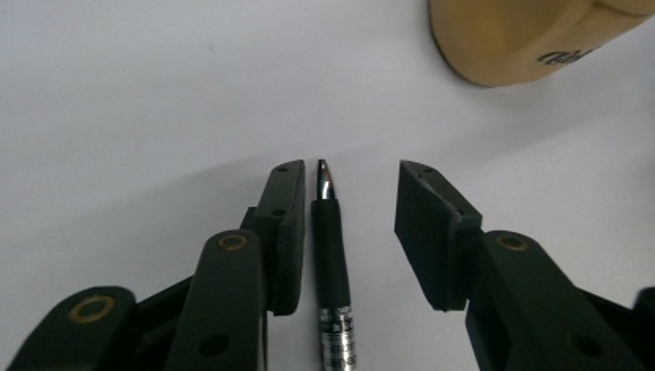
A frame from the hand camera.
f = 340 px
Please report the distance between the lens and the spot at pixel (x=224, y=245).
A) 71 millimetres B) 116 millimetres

A

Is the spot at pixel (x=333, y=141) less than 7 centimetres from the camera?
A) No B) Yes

A

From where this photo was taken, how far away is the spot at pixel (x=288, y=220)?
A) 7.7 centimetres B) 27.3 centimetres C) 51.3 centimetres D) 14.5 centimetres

A

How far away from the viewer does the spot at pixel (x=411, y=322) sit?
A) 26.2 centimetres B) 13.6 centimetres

B

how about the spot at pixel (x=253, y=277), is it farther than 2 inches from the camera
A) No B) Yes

B

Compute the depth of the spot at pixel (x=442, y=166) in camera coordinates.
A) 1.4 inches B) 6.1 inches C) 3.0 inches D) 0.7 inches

B

